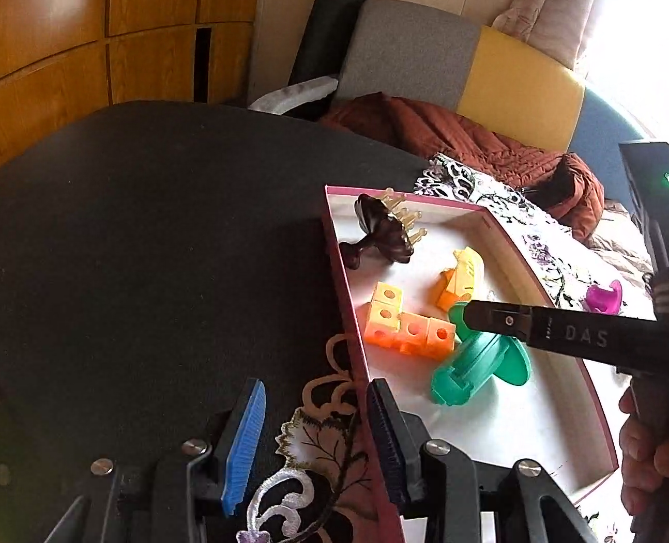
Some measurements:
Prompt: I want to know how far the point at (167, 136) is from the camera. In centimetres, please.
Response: 40.5 cm.

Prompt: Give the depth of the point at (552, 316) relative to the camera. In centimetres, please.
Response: 11.5 cm.

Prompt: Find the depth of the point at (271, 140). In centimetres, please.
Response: 42.7 cm.

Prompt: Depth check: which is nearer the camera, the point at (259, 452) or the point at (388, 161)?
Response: The point at (259, 452).

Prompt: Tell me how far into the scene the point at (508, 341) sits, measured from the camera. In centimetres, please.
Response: 18.4 cm.

